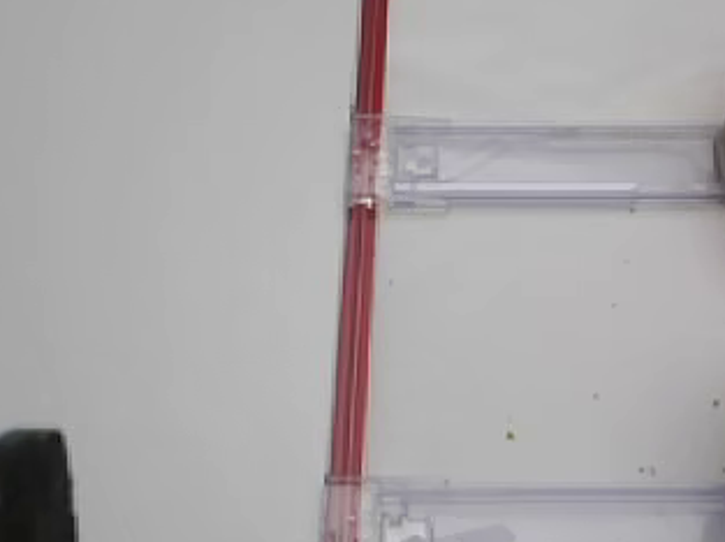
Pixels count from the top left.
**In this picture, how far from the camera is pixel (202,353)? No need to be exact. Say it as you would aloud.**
thirty-seven centimetres

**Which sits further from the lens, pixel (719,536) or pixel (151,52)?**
pixel (151,52)

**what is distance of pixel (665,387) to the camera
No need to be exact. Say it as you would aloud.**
thirty-six centimetres

